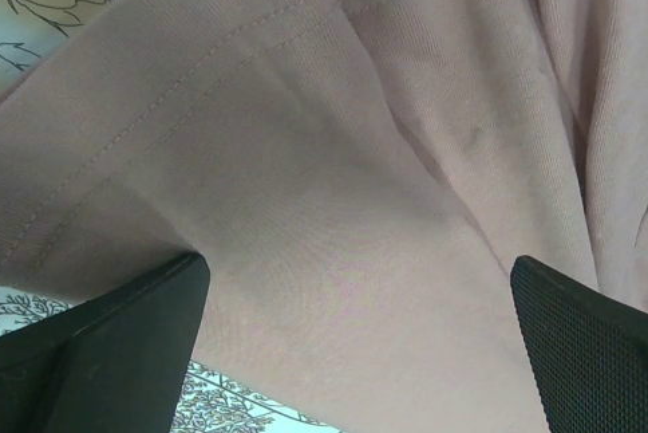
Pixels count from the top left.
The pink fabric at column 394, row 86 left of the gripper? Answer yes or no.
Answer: No
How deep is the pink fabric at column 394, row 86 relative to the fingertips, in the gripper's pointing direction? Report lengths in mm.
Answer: Approx. 28 mm
